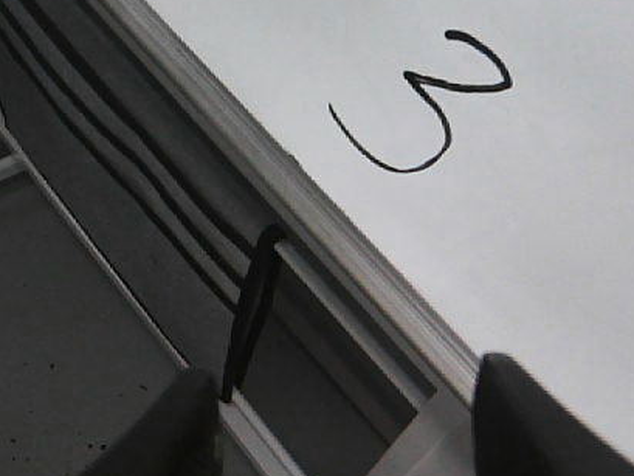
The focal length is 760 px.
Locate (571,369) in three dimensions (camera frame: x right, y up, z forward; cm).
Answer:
(10.4, -5.4, 30.9)

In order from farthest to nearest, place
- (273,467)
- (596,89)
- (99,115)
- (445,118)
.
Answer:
(273,467) > (99,115) > (445,118) > (596,89)

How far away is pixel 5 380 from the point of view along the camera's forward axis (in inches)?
44.63

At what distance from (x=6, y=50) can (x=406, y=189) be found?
482mm

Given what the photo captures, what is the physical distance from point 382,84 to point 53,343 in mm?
964

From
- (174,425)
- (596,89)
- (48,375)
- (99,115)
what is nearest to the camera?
(174,425)

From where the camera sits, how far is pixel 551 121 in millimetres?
300

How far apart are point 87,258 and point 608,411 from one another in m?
1.073

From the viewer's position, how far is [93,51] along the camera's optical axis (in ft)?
1.819

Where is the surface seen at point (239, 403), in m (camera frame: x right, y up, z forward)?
(-0.070, -0.149, 0.697)

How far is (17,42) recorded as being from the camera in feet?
2.105

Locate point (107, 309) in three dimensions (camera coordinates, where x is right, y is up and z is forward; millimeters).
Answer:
(-327, -111, 1217)

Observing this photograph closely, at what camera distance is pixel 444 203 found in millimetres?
330

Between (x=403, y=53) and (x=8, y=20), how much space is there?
43.3 centimetres

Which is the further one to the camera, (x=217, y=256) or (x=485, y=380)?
(x=217, y=256)

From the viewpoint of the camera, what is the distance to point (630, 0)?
0.279m

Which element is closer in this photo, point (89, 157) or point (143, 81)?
point (143, 81)

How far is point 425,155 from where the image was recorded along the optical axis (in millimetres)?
332

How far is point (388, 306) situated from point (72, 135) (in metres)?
0.411

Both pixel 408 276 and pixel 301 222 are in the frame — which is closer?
pixel 408 276

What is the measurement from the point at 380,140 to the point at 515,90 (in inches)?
2.60

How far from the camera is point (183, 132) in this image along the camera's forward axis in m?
0.513

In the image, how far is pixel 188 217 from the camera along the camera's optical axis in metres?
0.550
